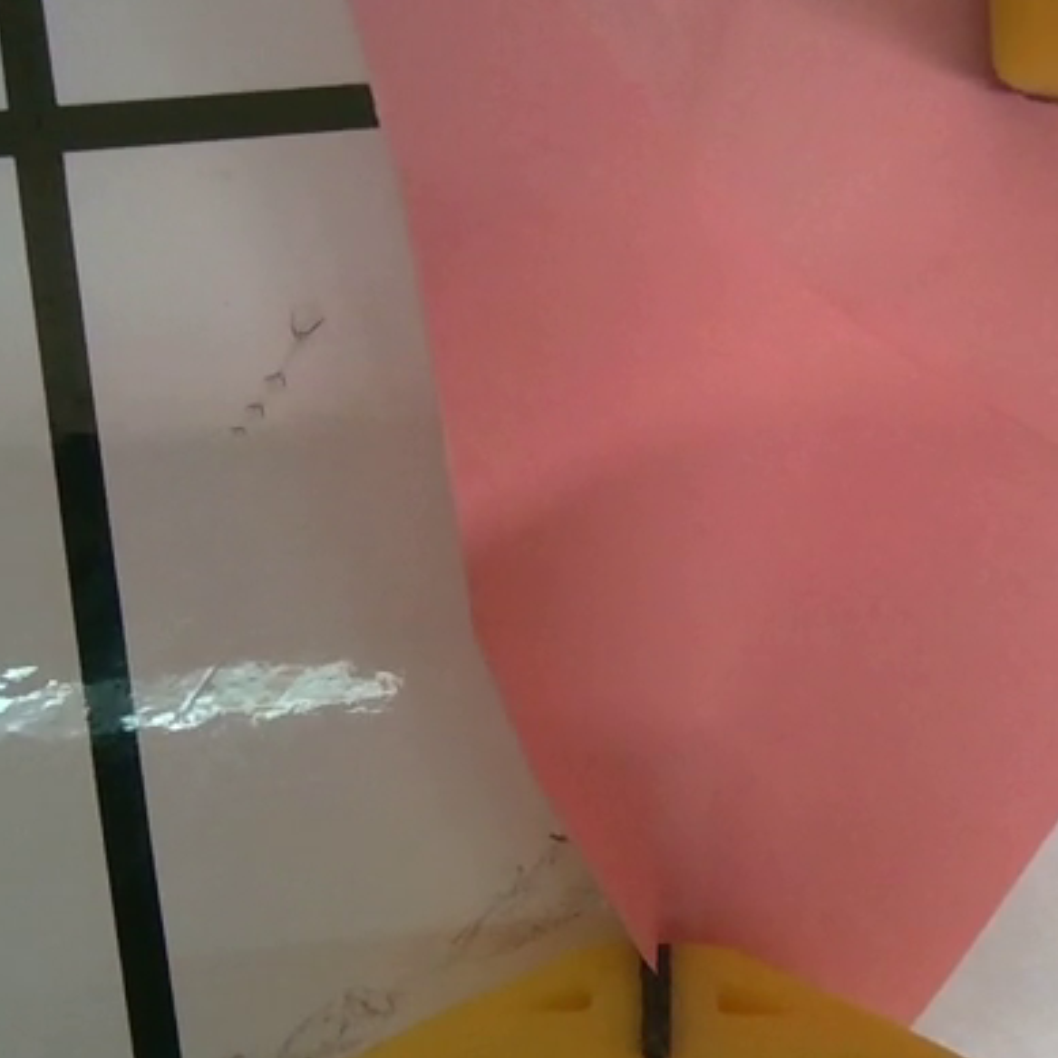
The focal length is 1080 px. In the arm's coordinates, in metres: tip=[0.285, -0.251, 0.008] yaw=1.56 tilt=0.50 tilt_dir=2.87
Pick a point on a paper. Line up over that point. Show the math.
Paper: at (830, 567)
Spot straight below the gripper: (654, 990)
Gap right in the image ≈ 0.016 m
Gap up in the image ≈ 0.037 m
Image right, in the arm's axes = (cos(yaw), sin(yaw)) = (cos(1.56), sin(1.56)) = (0.011, 1.000)
Image up, in the arm's axes = (-sin(yaw), cos(yaw)) = (-1.000, 0.011)
Move = gap right · image right + gap up · image up = 0.016 · (0.011, 1.000) + 0.037 · (-1.000, 0.011) = (-0.037, 0.016) m
Goal = tip + move = (0.285, -0.251) + (-0.037, 0.016) = (0.248, -0.235) m
Length of the move = √((-0.037)² + 0.016²) = 0.040 m
Already lined up (within 0.02 m)? 0.040 ≥ 0.02, so no
